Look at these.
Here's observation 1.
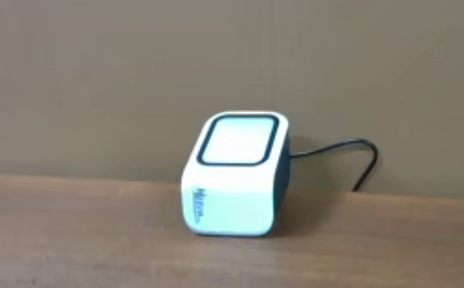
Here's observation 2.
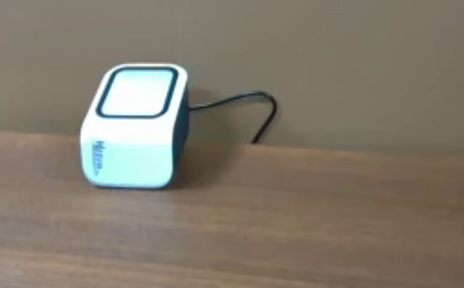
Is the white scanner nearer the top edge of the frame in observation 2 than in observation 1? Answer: yes
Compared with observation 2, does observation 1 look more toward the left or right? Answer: left
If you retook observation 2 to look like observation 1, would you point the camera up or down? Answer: up
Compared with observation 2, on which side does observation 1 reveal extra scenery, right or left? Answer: left
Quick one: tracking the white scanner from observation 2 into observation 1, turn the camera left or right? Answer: right
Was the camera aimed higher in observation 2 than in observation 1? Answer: no
